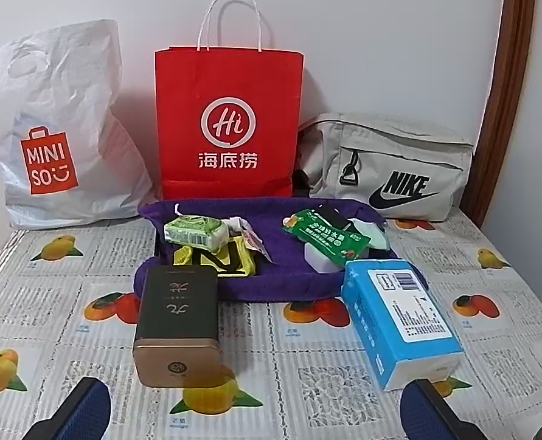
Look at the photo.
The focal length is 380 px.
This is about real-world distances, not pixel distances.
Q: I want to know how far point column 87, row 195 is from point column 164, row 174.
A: 14.1 cm
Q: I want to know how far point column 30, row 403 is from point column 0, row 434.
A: 4.8 cm
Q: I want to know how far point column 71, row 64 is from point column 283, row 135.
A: 34.7 cm
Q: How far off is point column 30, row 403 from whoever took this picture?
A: 28.3 cm
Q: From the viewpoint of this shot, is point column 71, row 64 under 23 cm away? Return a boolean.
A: false
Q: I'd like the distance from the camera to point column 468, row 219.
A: 74.8 cm
